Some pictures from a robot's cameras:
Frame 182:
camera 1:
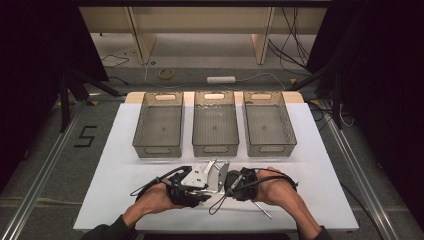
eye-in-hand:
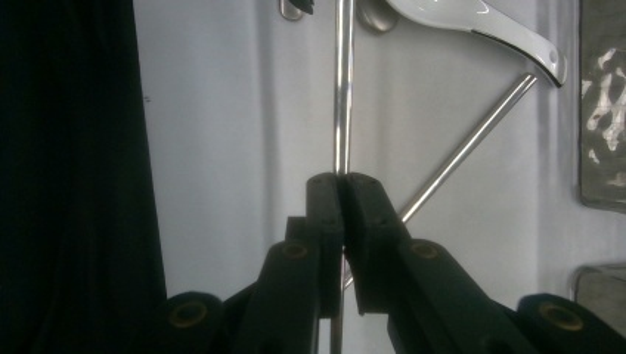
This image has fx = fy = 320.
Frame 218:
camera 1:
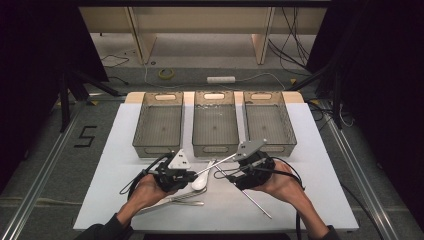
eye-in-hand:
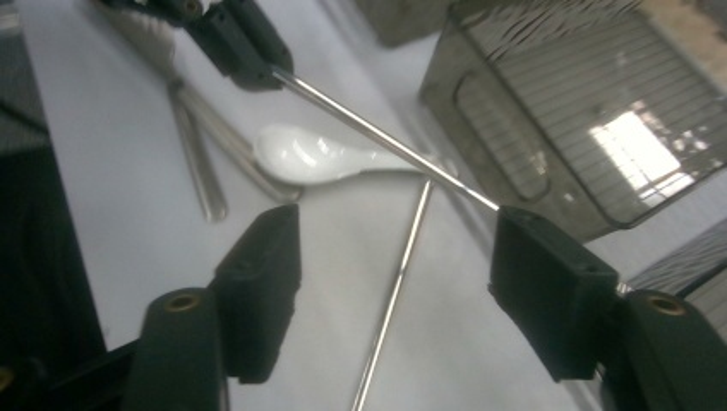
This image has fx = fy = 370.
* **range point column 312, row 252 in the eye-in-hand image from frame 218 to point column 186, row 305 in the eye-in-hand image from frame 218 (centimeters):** 16
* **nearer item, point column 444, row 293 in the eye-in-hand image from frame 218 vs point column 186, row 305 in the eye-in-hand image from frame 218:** point column 186, row 305 in the eye-in-hand image from frame 218
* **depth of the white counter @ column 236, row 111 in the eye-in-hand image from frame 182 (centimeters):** 16
